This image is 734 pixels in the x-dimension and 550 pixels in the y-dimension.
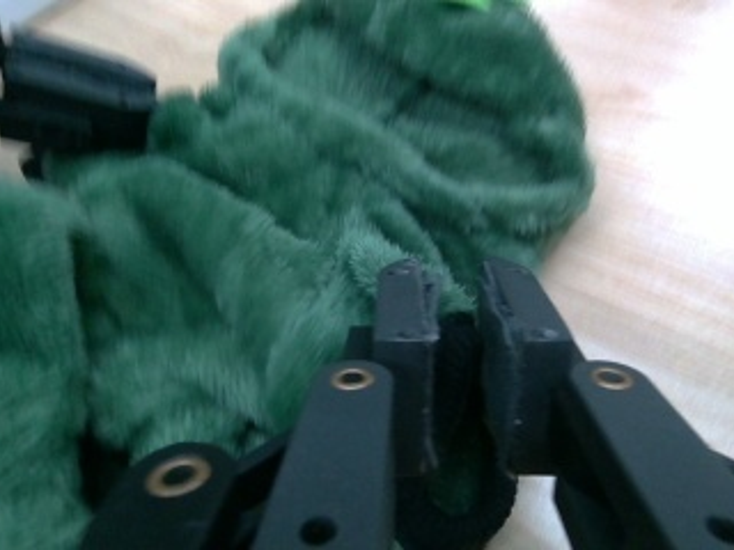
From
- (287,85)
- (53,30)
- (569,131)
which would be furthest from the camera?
(53,30)

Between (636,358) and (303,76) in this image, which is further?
(303,76)

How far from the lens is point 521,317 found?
3.11 inches

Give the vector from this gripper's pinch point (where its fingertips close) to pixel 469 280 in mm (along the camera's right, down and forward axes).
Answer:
(9, -5, 25)

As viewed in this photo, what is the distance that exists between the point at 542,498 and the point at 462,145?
0.104m

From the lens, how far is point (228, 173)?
160 millimetres

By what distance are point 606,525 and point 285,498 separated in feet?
0.133

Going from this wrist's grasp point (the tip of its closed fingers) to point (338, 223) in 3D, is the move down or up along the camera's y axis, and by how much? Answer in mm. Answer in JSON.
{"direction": "up", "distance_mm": 21}

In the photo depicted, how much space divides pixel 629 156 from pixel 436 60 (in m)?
0.074

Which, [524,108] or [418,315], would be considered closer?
[418,315]

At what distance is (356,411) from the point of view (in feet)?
0.211

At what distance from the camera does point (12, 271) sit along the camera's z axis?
10.7cm

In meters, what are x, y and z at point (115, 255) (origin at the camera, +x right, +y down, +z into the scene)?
(-0.063, -0.005, 0.133)

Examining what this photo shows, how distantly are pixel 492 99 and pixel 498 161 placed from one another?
0.069ft

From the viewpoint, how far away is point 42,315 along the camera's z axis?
0.108m

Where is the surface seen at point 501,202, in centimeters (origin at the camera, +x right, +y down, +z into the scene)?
(3.8, -2.1, 13.9)

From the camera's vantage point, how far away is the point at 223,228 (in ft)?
0.440

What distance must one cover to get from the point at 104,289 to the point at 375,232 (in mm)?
69

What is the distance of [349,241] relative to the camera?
0.421 feet

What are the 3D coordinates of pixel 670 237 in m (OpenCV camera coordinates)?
(0.095, -0.012, 0.146)

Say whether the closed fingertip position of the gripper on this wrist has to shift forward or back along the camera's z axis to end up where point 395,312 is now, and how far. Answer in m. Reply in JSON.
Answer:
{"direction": "back", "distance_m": 0.029}

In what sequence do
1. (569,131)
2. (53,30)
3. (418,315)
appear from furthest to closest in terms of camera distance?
(53,30)
(569,131)
(418,315)

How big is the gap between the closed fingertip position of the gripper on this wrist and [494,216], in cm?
4.0

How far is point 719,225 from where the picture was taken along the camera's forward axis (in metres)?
0.144

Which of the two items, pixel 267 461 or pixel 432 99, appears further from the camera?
pixel 432 99

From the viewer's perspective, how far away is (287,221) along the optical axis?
15.0cm

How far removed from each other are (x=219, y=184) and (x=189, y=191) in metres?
0.022
